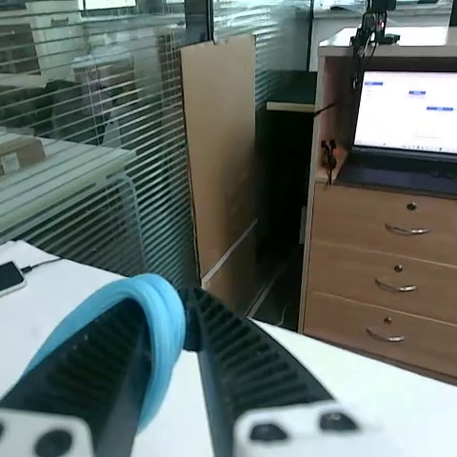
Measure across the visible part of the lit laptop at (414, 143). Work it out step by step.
Actual size ~ 31.4 cm
Opposite edges: (410, 190), (422, 72)
Apparent size = sqrt((422 - 410)**2 + (190 - 72)**2) = 119 px
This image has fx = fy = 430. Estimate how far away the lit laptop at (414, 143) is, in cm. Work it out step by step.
Distance from the camera = focal length * actual size / apparent size = 430 * 31.4 / 119 = 113.5 cm
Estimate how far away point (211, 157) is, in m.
1.294
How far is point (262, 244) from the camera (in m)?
1.787
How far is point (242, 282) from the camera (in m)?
1.676
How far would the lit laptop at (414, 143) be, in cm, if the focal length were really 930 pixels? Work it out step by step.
Distance from the camera = focal length * actual size / apparent size = 930 * 31.4 / 119 = 245.4 cm
